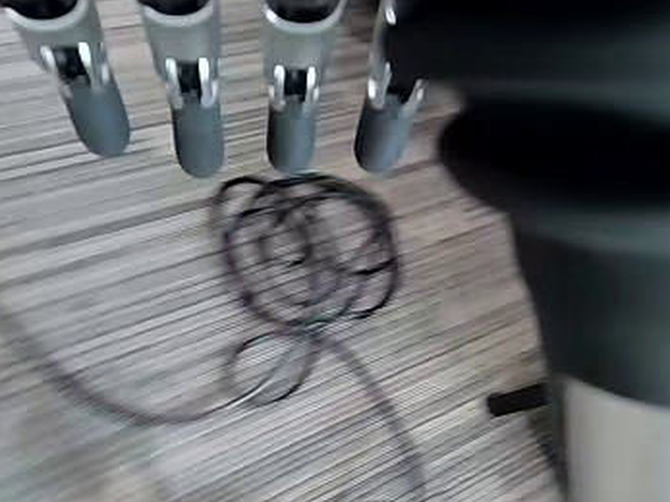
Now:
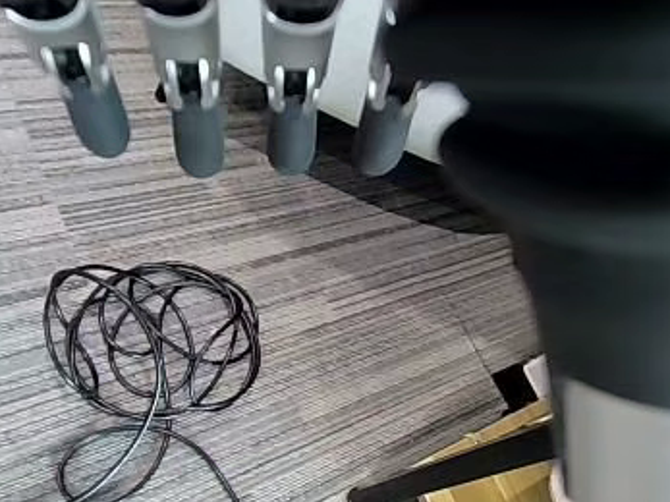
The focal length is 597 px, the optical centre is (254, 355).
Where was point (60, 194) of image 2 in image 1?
hidden
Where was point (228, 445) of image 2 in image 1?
[374, 350]
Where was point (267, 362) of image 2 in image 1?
[407, 271]
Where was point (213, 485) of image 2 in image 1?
[362, 388]
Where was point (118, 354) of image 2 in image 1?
[273, 263]
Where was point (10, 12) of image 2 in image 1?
on the gripper
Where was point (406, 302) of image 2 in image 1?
hidden
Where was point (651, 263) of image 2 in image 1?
on the gripper
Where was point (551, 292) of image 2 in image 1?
on the gripper
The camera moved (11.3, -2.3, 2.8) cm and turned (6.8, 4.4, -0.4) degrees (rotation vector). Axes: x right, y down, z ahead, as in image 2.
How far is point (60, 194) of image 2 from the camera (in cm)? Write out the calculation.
Match in image 1: hidden, so can't triangulate
Depth by eye ≈ 69.7 cm
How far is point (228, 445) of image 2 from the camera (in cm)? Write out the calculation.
Match in image 1: (374, 350)
Lens distortion: small
Corrected for the turn = (374, 350) rotated by (-6.8, -4.4, 0.4) degrees = (327, 421)
Parallax in x = 327 − 228 = 99 px
Pixels from centre = 327 − 254 = 73 px
Depth = (focal length × move right − pixels from centre × move ahead) / parallax = (597 × 11.3 − 73 × 2.8) / 99 = (6746.1 − 204.4) / 99 = 6541.7 / 99 = 66.1 cm
